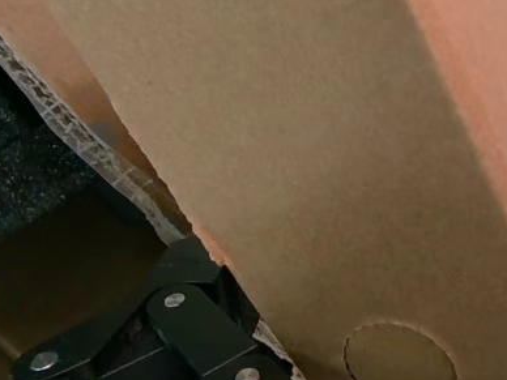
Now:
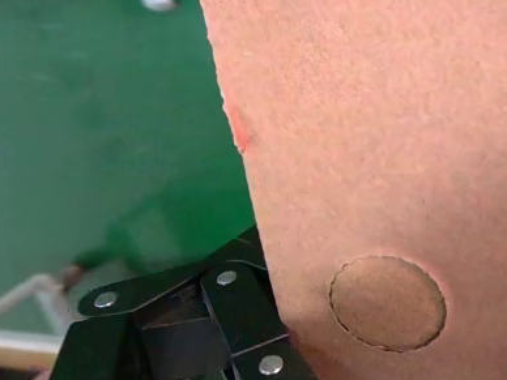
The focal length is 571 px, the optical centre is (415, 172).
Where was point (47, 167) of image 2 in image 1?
out of view
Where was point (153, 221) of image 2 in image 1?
out of view
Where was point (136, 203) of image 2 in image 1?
out of view
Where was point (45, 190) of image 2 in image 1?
out of view
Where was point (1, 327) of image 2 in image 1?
out of view
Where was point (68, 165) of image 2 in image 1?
out of view
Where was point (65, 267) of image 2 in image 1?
out of view
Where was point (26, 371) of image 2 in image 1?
out of view
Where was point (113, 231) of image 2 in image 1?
out of view
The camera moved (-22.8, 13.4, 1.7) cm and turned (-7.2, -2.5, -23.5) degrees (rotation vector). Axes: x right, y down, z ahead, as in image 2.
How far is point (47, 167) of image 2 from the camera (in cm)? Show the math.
Match in image 1: out of view, so can't triangulate
Depth ~ 121.7 cm
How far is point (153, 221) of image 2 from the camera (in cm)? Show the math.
Match in image 1: out of view, so can't triangulate
Depth ~ 120.4 cm
